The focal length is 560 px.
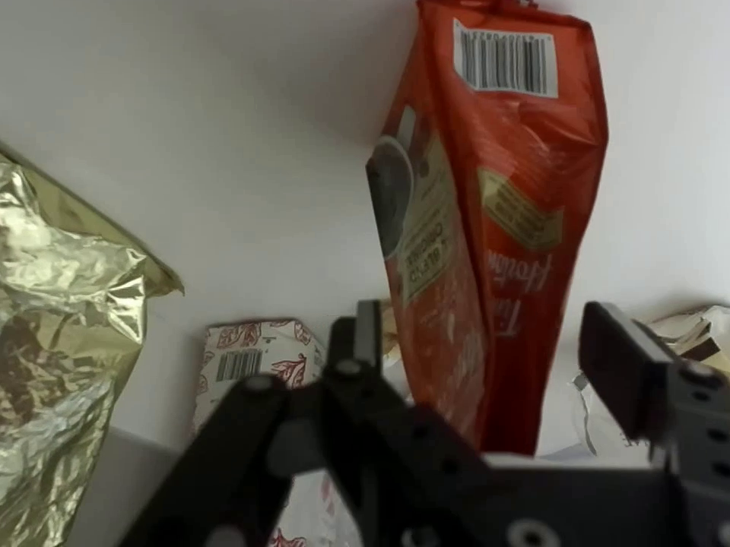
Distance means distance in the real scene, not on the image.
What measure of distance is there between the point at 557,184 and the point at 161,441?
0.370 meters

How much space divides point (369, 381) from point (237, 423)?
0.029m

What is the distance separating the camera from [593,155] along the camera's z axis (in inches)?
6.35

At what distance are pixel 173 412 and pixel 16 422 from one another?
0.140m

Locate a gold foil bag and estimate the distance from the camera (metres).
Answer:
(43,304), 0.309 metres

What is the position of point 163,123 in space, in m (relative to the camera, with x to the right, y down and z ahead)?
(-0.096, -0.072, 0.271)

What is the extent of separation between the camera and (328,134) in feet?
0.891

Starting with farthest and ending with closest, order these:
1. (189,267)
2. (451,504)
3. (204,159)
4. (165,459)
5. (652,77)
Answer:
(165,459) → (189,267) → (204,159) → (652,77) → (451,504)

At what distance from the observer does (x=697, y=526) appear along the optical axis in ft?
0.240

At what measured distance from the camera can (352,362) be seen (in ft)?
0.408

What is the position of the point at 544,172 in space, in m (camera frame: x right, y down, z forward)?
(0.052, -0.030, 0.161)

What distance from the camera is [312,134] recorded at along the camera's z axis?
0.893 ft

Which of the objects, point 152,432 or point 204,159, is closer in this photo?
point 204,159

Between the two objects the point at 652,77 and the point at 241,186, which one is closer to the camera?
the point at 652,77

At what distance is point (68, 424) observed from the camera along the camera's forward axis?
1.038 feet

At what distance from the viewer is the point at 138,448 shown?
1.350 ft

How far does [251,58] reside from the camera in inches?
9.52

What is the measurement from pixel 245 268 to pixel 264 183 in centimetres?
8.2
